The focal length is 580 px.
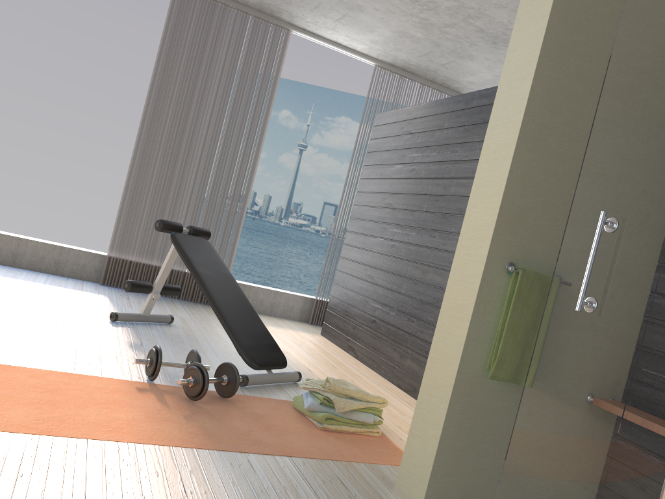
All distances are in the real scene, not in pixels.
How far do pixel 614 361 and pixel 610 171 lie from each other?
57 cm

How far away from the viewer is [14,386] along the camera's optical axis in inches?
91.5

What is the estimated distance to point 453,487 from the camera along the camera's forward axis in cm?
218

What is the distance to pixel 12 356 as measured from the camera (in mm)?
2674

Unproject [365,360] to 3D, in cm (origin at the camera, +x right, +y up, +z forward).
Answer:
(26, -87, 455)

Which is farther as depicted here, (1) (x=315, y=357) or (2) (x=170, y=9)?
(2) (x=170, y=9)

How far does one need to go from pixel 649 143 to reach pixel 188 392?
2114 millimetres

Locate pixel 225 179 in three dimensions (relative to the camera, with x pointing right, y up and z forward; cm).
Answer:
(-100, 65, 540)

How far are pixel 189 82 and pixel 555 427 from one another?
177 inches

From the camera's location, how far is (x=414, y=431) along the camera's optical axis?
228 cm

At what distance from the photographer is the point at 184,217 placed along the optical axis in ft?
17.4

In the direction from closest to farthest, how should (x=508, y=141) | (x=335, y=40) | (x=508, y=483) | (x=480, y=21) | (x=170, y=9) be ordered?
1. (x=508, y=483)
2. (x=508, y=141)
3. (x=480, y=21)
4. (x=170, y=9)
5. (x=335, y=40)

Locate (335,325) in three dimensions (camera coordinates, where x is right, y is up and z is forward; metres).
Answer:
(0.03, -0.69, 5.18)

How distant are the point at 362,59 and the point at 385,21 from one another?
101 cm

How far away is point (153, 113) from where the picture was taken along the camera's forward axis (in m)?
5.11

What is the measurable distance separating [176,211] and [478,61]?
3.04 m

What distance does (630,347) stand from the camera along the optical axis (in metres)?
1.54

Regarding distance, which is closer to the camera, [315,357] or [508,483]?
[508,483]

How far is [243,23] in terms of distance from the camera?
209 inches

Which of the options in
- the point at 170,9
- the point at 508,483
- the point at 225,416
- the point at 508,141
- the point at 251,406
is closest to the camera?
the point at 508,483

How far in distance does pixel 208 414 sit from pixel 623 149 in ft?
6.39

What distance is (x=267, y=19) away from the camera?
5.36 m

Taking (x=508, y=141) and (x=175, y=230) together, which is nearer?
(x=508, y=141)
